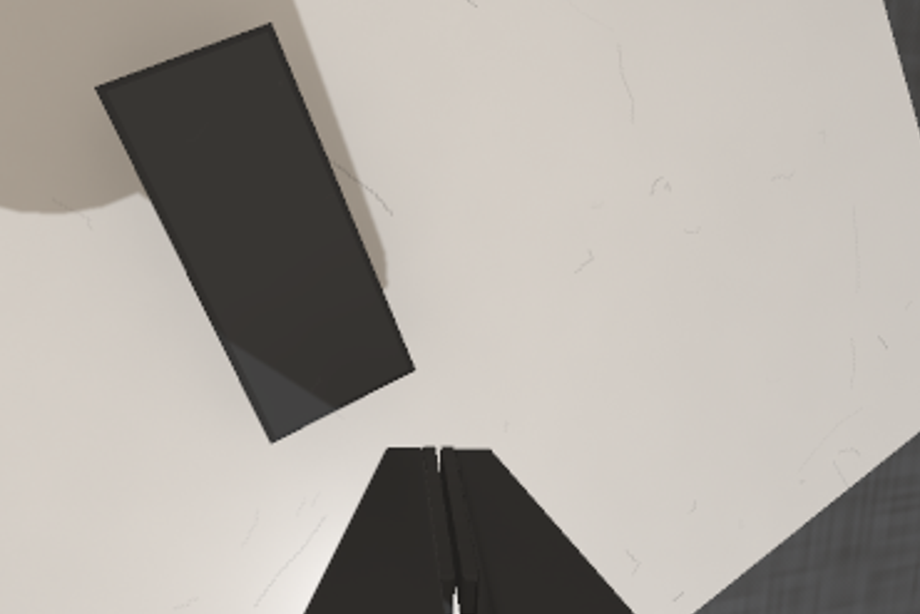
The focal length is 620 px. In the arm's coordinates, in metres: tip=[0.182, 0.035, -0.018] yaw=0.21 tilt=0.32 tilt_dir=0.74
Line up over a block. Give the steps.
Block: at (259, 227)
Where the gripper would land: (390, 407)
Gap right in the image ≈ -0.027 m
Gap up in the image ≈ 0.040 m
Image right, in the arm's axes = (cos(yaw), sin(yaw)) = (cos(0.21), sin(0.21)) = (0.978, 0.208)
Image up, in the arm's axes = (-sin(yaw), cos(yaw)) = (-0.208, 0.978)
Move = gap right * image right + gap up * image up = -0.027 * (0.978, 0.208) + 0.040 * (-0.208, 0.978) = (-0.035, 0.034) m
Goal = tip + move = (0.182, 0.035) + (-0.035, 0.034) = (0.147, 0.069) m
Length of the move = sqrt((-0.035)^2 + 0.034^2) = 0.049 m
Lined up already (within 0.02 m)? 0.049 >= 0.02, so no
